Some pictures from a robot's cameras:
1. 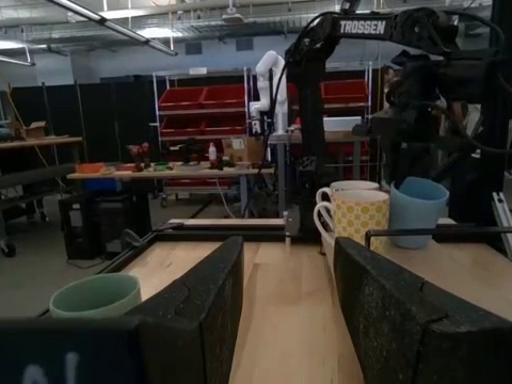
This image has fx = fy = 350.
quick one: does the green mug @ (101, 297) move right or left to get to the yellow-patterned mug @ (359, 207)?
right

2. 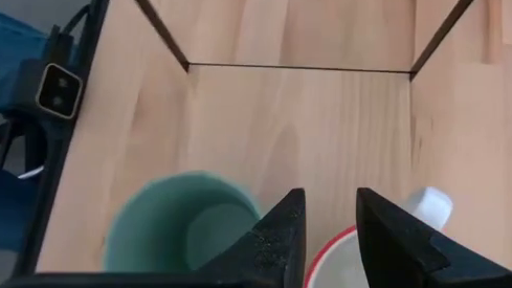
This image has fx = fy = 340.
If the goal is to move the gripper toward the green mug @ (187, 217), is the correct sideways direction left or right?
left

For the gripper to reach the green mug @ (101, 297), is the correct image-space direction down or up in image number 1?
down

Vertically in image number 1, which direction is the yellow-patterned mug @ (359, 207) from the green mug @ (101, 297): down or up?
up

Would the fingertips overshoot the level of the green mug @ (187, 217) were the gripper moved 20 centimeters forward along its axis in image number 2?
yep

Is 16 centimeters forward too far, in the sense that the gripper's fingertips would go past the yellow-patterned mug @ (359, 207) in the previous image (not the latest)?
nope

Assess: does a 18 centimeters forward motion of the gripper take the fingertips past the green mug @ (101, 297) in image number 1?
nope

